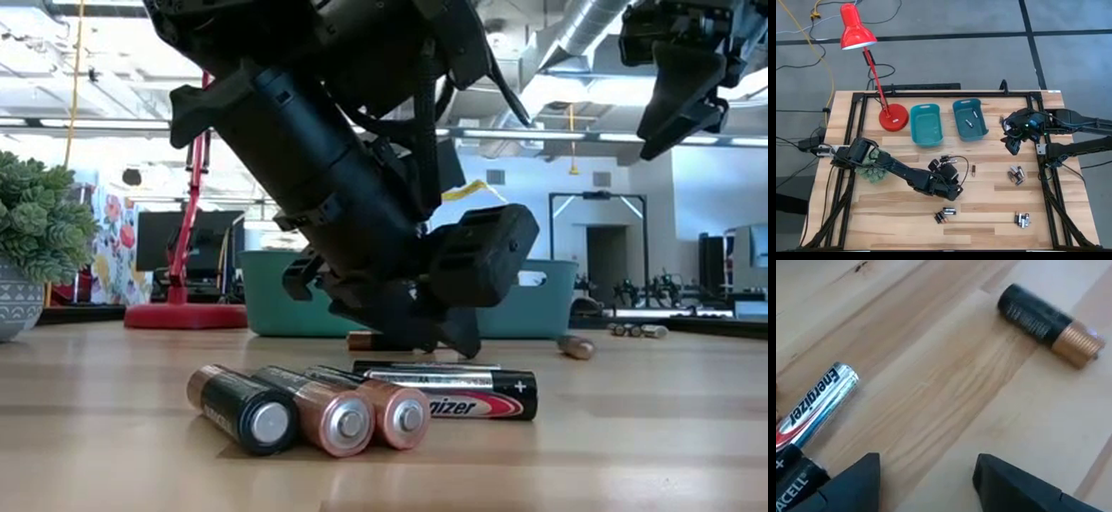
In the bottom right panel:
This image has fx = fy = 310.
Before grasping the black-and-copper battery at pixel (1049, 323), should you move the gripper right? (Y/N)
Y
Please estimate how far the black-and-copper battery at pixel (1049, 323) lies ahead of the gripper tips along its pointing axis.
The black-and-copper battery at pixel (1049, 323): 4 centimeters.
